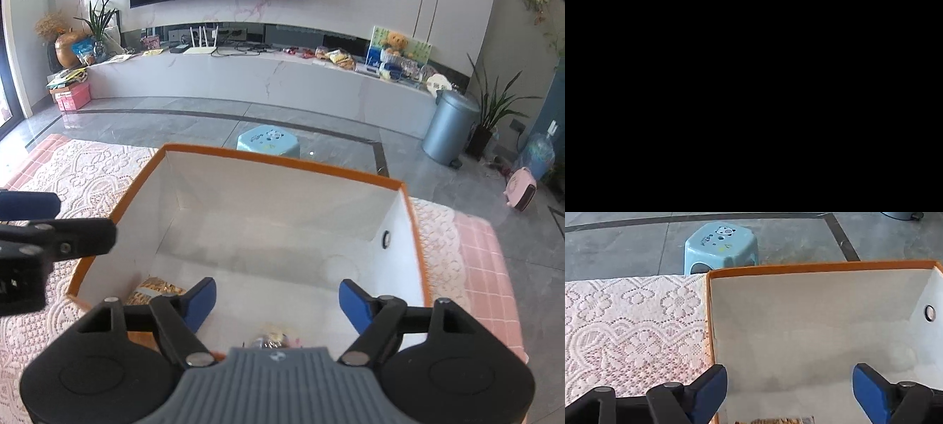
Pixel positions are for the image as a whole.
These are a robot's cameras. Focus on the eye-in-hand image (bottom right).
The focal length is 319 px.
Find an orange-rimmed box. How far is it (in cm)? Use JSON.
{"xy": [818, 269], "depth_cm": 35.6}
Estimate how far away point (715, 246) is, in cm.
100.0
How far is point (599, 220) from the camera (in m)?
1.343
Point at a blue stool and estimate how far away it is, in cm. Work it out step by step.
Position in the image: (722, 242)
Opposite edges: (683, 250), (756, 240)
Span in the image = √((756 - 683)² + (250 - 240)²) = 74 px
Physical span ≈ 24.6 cm
Distance from the camera = focal length × physical span / span in the image = 319 × 24.6 / 74 = 106.0 cm
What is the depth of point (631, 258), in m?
1.172
